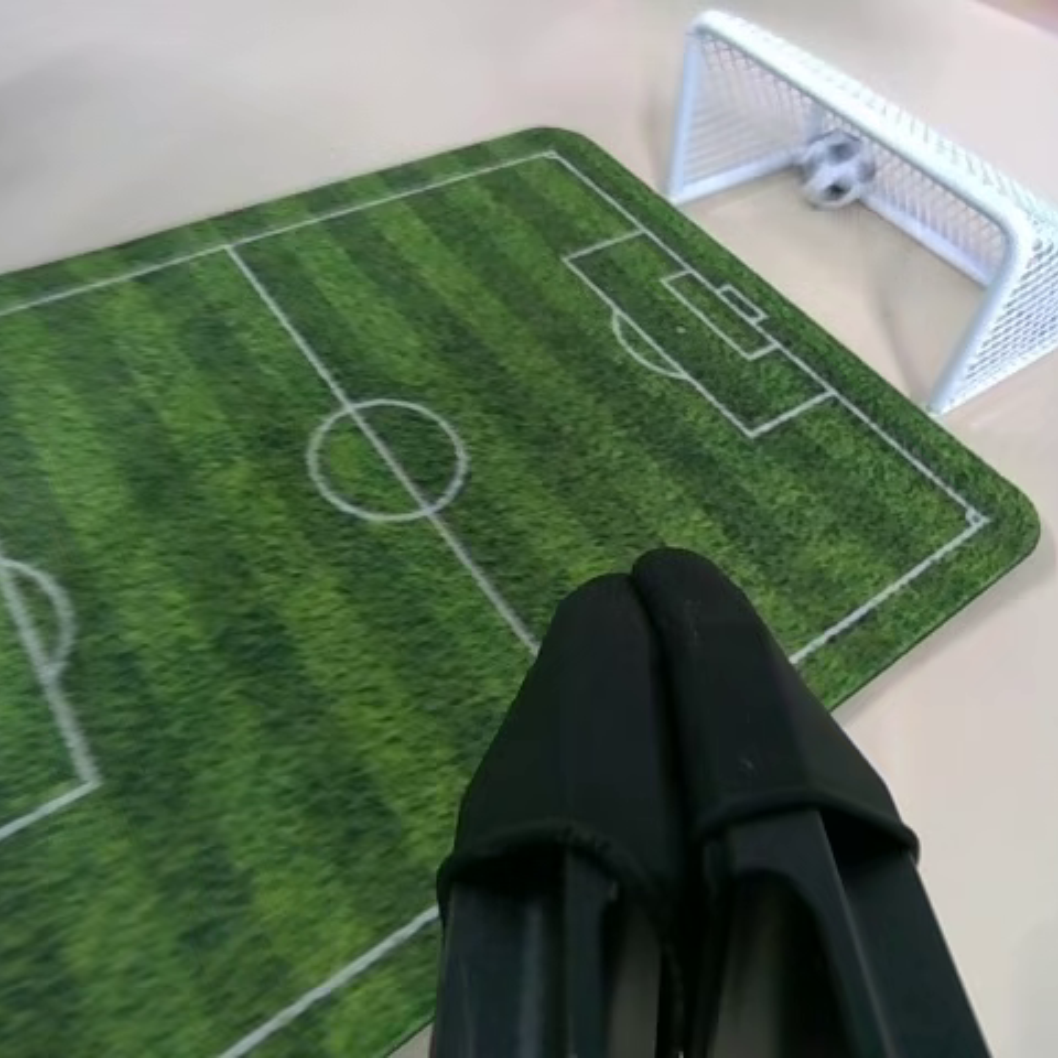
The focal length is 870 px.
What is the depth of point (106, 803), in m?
0.146
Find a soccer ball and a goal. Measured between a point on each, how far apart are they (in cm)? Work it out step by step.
Soccer ball: at (834, 166), depth: about 27.6 cm
Goal: at (893, 197), depth: about 28.7 cm
Gap in the image plane: about 2.3 cm
Depth gap = 28.7 - 27.6 = 1.1 cm
Total distance = sqrt(gap in the image plane^2 + depth gap^2) = sqrt(2.3^2 + 1.1^2) = 2.5 cm
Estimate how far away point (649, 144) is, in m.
0.295
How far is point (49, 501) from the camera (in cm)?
18.4
